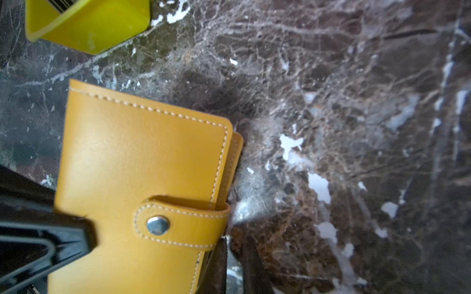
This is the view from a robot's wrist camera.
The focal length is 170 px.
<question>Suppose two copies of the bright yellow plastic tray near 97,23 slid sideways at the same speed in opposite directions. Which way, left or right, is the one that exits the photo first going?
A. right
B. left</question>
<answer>B.</answer>
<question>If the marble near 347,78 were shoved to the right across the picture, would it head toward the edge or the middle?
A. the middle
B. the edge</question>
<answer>B.</answer>
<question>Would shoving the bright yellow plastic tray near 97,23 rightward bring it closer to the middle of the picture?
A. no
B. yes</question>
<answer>B.</answer>
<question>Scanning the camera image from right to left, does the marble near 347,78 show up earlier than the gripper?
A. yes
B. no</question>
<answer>A.</answer>
